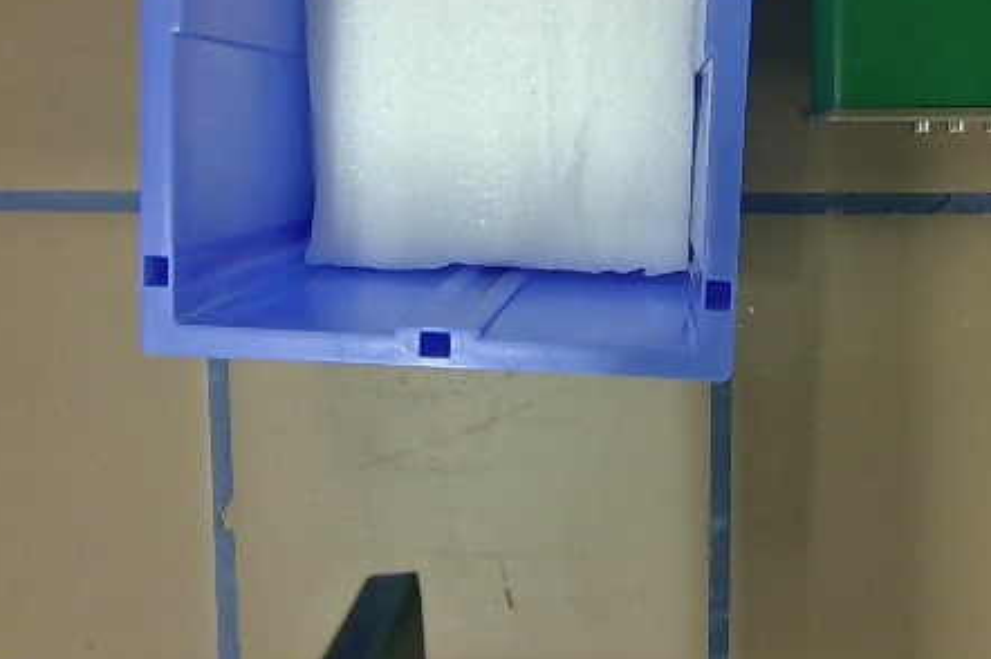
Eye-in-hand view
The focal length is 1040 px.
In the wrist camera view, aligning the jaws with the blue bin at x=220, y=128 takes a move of 17.2cm left and 6.7cm up.
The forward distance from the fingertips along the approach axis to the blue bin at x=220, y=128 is 22.8cm.
